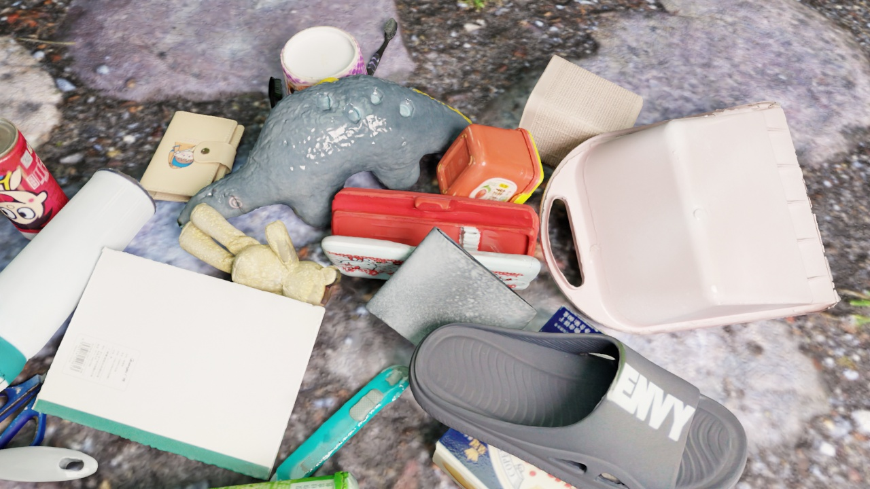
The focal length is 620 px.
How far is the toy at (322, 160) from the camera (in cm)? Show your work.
Endpoints: (178, 223), (438, 101)
Physical size ≈ 29.2 cm
Size in pixels = sqrt((438 - 178)^2 + (223 - 101)^2) = 287 px
Distance = focal length * physical size / size in pixels = 620 * 29.2 / 287 = 63.1 cm
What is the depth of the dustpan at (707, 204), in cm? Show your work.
Endpoints: (543, 256), (810, 202)
Physical size ≈ 27.3 cm
Size in pixels = sqrt((810 - 543)^2 + (256 - 202)^2) = 272 px
Distance = focal length * physical size / size in pixels = 620 * 27.3 / 272 = 62.2 cm
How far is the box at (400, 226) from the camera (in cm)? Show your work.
Endpoints: (321, 246), (540, 262)
Physical size ≈ 20.6 cm
Size in pixels = sqrt((540 - 321)^2 + (262 - 246)^2) = 220 px
Distance = focal length * physical size / size in pixels = 620 * 20.6 / 220 = 58.1 cm
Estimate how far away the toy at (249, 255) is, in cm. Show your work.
Endpoints: (180, 232), (339, 275)
Physical size ≈ 15.4 cm
Size in pixels = sqrt((339 - 180)^2 + (275 - 232)^2) = 165 px
Distance = focal length * physical size / size in pixels = 620 * 15.4 / 165 = 57.9 cm
